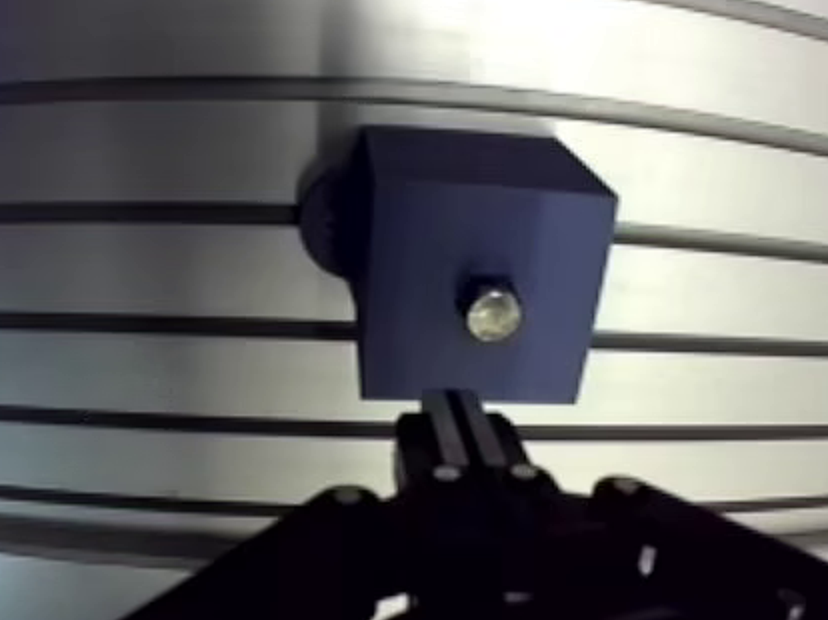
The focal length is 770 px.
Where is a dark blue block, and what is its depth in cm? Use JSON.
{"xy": [493, 211], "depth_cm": 21.9}
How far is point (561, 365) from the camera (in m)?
0.243
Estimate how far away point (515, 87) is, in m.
0.266
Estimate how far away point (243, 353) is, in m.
0.325
